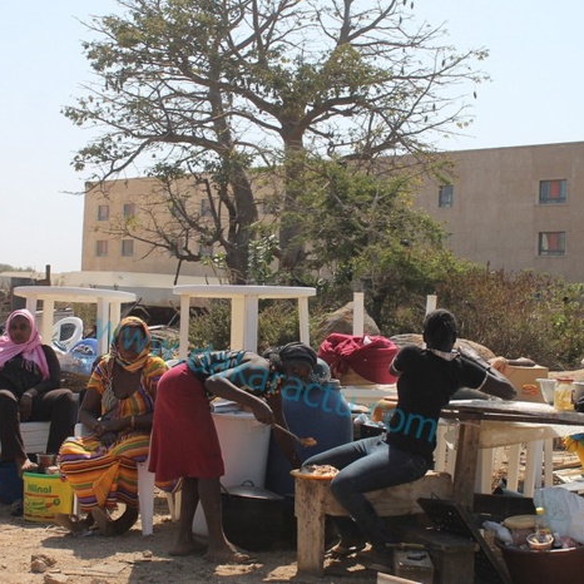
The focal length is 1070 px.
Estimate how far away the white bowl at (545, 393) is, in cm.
713.3
